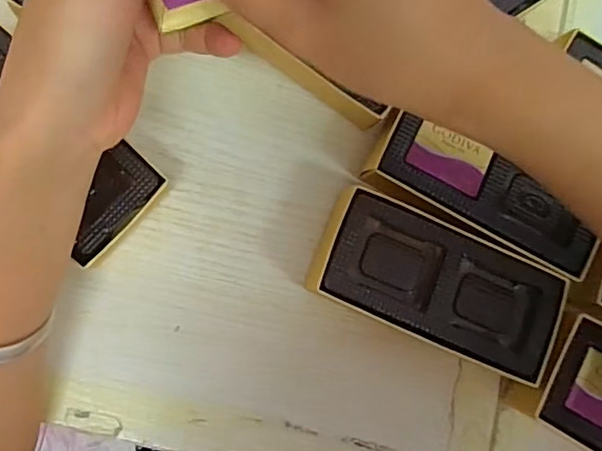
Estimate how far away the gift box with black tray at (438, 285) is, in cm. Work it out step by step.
Edges: (325, 234), (556, 337)
Actual span ~ 12.7 cm
Apparent span = sqrt((556 - 325)**2 + (337 - 234)**2) = 253 px
Focal length ~ 560 px
Distance from the camera = focal length * actual span / apparent span = 560 * 12.7 / 253 = 28.1 cm
